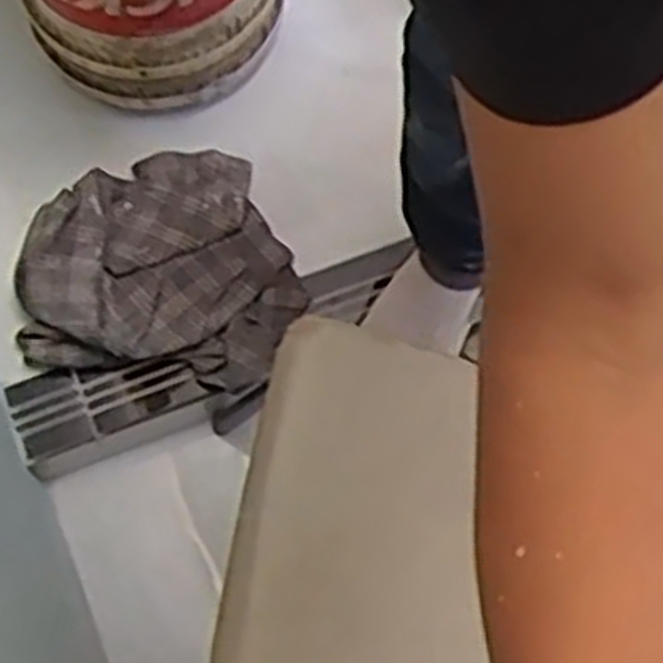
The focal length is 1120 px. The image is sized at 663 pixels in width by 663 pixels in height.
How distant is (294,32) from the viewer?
1.49 m

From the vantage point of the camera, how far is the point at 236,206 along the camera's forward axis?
1.37m

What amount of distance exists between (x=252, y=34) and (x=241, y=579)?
76.0cm

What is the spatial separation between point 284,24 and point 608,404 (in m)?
1.21

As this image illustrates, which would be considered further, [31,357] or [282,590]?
[31,357]

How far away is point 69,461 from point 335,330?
54.8 centimetres

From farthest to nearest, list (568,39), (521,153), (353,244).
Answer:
(353,244)
(521,153)
(568,39)

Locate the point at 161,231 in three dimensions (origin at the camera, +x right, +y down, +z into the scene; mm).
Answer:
(-205, -120, 1344)

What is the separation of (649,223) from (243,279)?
1.03 m

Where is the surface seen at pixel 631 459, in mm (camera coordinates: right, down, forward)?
(94, 40, 354)

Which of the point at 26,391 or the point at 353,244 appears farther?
the point at 353,244

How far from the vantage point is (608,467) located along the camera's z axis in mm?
354

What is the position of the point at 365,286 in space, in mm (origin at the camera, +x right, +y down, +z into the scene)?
(41, -55, 1367)

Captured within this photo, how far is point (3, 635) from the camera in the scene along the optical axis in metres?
1.30

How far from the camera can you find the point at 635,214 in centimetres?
32.9

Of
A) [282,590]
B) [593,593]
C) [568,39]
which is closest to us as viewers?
[568,39]

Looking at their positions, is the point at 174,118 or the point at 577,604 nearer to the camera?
the point at 577,604

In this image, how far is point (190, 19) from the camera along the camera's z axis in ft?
4.15

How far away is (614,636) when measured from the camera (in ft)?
1.19

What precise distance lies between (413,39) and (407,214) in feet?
1.01

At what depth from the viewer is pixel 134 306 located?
1313mm

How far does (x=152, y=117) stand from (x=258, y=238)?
22.4 cm

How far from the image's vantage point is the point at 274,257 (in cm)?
136.3
